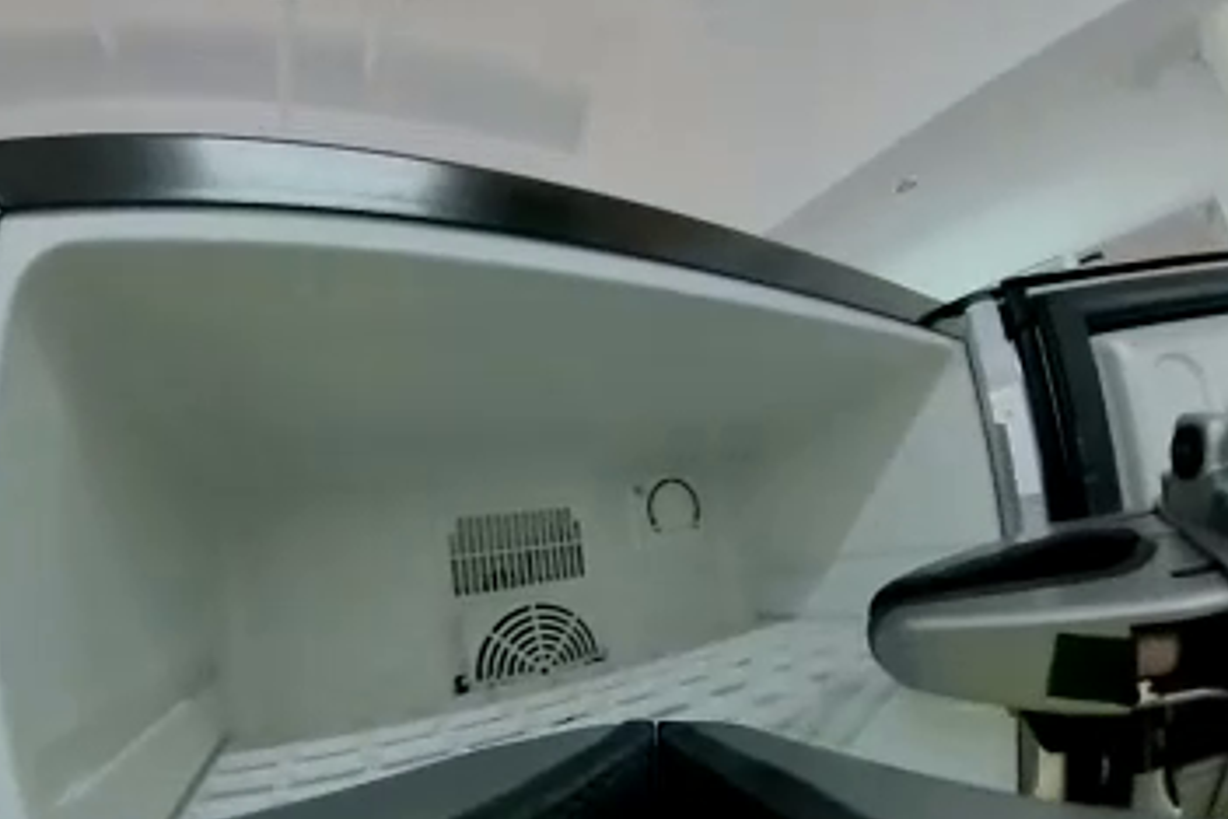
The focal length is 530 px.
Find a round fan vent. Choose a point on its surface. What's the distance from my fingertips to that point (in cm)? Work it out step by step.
Where the fingertips would meet: at (689, 701), depth ~ 11.0 cm
Round fan vent: at (537, 635), depth ~ 31.8 cm
Ahead = object depth - fingertip depth = 31.8 - 11.0 = 20.8 cm
Right of the fingertips ~ -8.1 cm
Down from the fingertips ~ 5.8 cm
Total distance = sqrt(ahead**2 + right**2 + down**2) = sqrt(20.8**2 + (-8.1)**2 + 5.8**2) = 23.1 cm
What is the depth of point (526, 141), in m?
2.714
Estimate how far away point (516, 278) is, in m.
0.136
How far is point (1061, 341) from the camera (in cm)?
22.1
